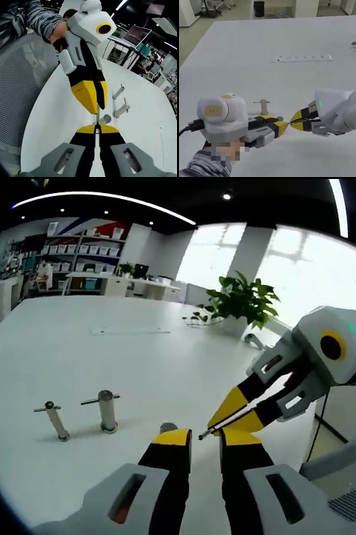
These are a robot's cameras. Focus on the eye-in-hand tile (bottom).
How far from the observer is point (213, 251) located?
2998 mm

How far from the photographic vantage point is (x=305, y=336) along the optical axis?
106mm

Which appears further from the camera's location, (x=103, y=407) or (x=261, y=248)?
(x=261, y=248)

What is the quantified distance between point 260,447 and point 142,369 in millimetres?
305

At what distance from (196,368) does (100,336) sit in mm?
299

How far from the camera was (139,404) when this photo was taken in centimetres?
25.6

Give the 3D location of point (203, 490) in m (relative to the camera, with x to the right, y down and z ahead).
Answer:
(0.024, 0.168, 0.143)

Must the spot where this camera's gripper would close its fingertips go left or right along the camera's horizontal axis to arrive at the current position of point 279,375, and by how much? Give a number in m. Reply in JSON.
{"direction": "right", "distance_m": 0.081}

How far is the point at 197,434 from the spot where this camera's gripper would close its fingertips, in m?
0.13

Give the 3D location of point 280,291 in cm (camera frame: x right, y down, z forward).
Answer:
(159.6, -108.2, 196.5)

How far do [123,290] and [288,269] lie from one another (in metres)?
2.81

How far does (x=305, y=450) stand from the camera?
0.690 ft

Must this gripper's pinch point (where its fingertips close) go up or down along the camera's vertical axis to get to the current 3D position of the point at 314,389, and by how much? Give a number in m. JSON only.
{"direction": "up", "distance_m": 0.029}

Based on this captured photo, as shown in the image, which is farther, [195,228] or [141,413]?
[195,228]

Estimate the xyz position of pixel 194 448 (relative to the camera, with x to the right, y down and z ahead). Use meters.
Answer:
(0.020, 0.134, 0.202)

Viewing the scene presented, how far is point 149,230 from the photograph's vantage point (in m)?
3.93

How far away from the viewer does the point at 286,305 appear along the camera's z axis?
1.92m

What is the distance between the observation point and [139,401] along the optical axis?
26.0 cm

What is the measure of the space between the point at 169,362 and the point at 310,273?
2.62m

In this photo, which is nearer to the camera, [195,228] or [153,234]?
[195,228]

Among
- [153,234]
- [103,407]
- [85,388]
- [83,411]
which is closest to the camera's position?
[103,407]

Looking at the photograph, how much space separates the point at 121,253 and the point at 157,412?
203.79 inches

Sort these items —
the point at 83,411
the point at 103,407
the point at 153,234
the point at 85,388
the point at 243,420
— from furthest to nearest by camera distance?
the point at 153,234 > the point at 85,388 > the point at 83,411 > the point at 103,407 > the point at 243,420

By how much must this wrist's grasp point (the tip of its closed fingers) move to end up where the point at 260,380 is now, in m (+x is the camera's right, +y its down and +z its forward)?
(0.057, -0.039, 0.023)

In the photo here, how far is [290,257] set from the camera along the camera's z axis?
1697 millimetres

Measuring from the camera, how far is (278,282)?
77.48 inches

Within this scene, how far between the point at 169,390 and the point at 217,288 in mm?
3177
